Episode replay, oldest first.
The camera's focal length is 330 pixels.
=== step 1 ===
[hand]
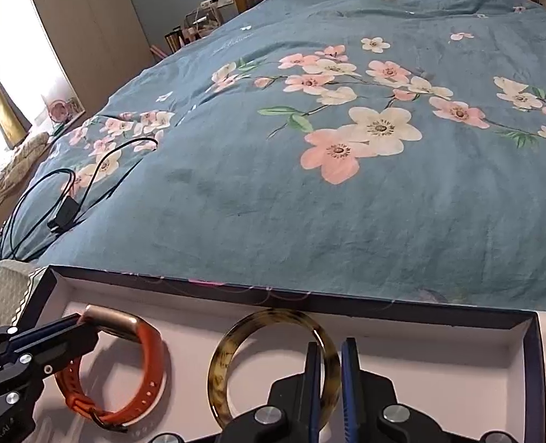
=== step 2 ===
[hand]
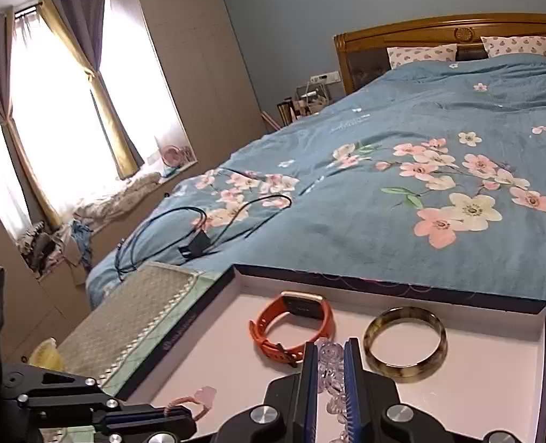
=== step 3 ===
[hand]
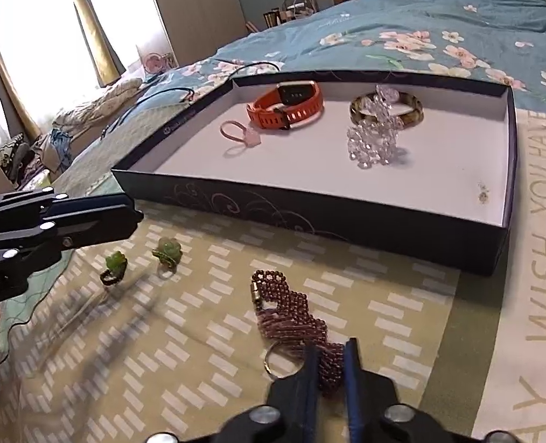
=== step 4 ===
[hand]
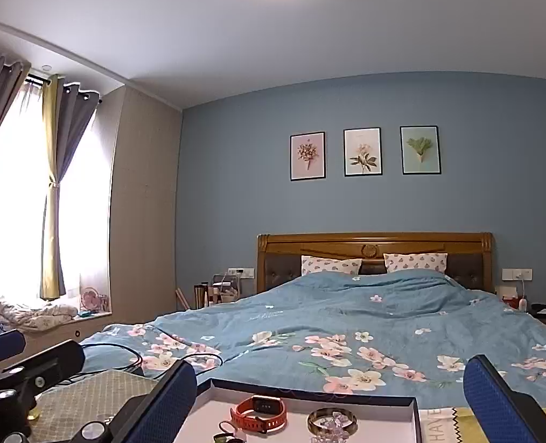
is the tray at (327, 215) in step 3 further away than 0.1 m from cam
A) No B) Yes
B) Yes
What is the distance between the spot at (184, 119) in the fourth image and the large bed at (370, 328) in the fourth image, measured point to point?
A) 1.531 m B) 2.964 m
B) 2.964 m
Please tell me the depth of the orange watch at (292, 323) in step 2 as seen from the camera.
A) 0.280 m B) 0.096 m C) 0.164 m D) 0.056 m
A) 0.280 m
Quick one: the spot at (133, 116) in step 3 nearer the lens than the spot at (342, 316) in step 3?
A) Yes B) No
B) No
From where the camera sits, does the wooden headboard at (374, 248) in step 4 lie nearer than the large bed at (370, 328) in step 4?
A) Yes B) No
B) No
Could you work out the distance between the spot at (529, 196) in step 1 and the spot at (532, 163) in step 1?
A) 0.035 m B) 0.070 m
B) 0.070 m
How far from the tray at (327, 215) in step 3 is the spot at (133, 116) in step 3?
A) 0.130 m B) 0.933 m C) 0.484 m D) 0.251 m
C) 0.484 m
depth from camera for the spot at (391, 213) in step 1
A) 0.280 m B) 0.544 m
A) 0.280 m
